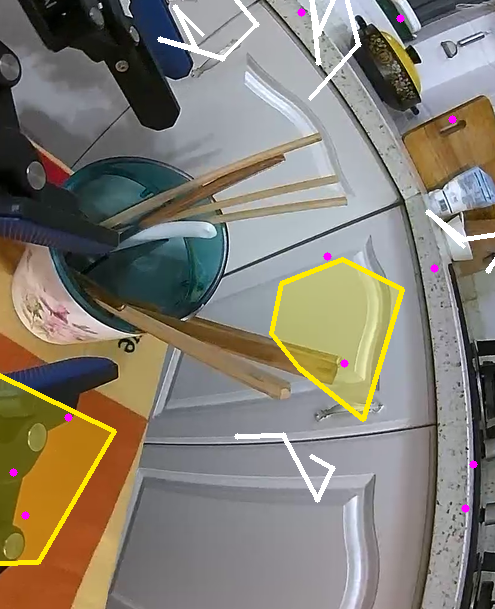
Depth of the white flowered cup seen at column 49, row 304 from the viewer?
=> 21.1 centimeters.
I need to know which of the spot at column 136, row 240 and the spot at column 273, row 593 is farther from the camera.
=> The spot at column 273, row 593.
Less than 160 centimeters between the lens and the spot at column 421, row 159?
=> Yes.
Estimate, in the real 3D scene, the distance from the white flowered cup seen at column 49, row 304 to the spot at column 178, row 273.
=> 9.8 centimeters.
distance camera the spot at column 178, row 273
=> 27.1 centimeters.
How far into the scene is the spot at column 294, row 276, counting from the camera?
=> 79.3 centimeters.
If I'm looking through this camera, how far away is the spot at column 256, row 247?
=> 87.8 centimeters.
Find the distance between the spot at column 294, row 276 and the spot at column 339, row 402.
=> 33.0 centimeters.
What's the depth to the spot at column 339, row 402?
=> 54.3 centimeters.
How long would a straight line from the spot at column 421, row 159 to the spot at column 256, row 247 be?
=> 50.9 centimeters.
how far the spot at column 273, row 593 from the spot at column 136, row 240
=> 48.7 centimeters.
